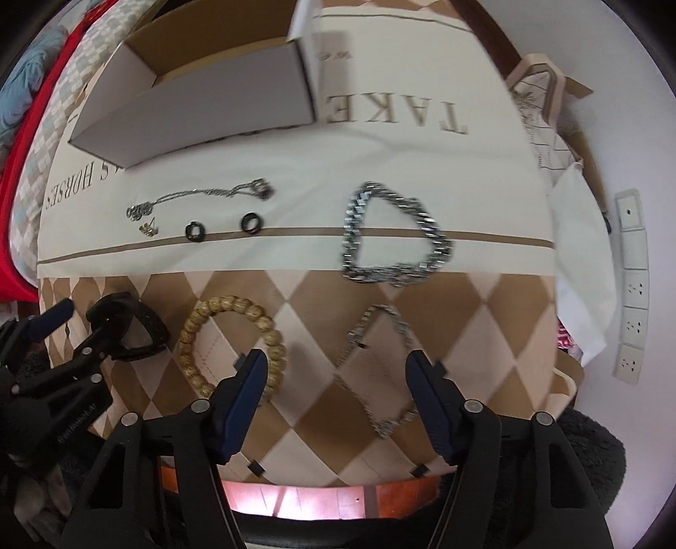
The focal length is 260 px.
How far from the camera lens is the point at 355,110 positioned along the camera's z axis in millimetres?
144

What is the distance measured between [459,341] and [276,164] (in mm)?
157

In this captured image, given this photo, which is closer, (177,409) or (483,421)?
(483,421)

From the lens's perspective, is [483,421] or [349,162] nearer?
[483,421]

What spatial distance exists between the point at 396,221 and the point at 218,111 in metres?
0.13

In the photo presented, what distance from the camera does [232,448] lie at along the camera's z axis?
0.224ft

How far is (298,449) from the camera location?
0.15 m

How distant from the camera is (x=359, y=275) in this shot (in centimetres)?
14.7

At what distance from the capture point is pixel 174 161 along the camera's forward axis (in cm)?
15.3

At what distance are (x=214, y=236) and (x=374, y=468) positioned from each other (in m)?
0.19

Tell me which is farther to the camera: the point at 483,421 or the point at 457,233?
the point at 457,233

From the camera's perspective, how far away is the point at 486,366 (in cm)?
14.3

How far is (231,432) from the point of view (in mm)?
70

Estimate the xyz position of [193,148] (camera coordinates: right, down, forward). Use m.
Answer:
(-0.105, -0.103, 0.152)

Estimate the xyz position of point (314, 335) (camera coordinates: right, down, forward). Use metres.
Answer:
(-0.012, 0.028, 0.149)

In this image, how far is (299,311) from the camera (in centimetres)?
15.0

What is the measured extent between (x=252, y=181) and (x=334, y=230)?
0.206 ft

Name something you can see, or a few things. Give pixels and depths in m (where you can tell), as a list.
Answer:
- wooden bead bracelet [230, 342]
- small earring [149, 228]: 0.155 m
- fine necklace [218, 192]
- thin silver chain [376, 367]
- open white cardboard box [203, 101]: 0.105 m
- thick silver chain [393, 236]
